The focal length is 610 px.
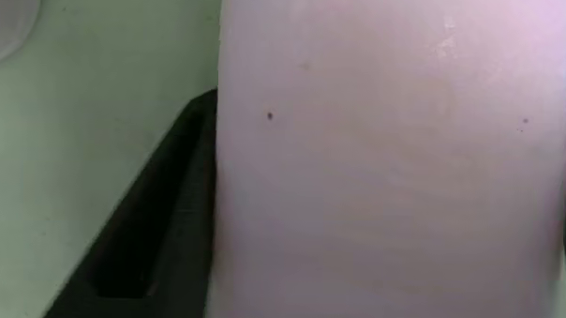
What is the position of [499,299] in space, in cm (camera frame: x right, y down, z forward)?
(3.8, 2.4, 10.3)

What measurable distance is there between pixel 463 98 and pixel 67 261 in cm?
8.6

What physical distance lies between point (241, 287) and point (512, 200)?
0.049 metres

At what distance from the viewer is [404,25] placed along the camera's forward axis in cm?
9.9

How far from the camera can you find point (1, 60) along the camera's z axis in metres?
0.127

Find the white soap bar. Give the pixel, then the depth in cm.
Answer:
[394, 166], 10.1 cm

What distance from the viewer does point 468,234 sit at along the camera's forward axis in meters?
0.102

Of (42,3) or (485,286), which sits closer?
(485,286)

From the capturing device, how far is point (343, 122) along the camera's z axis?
10.1cm

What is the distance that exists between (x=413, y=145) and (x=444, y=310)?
0.029m

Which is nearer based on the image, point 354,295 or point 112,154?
point 354,295

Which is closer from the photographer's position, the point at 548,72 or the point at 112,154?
the point at 548,72

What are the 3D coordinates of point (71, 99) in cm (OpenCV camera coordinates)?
(-4.2, -1.2, 12.7)

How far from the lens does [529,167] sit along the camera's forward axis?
0.101 m

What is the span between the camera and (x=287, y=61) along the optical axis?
0.102 meters

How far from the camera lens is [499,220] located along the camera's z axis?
0.102 meters

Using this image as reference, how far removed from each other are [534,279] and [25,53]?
107 mm

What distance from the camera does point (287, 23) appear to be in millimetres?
101
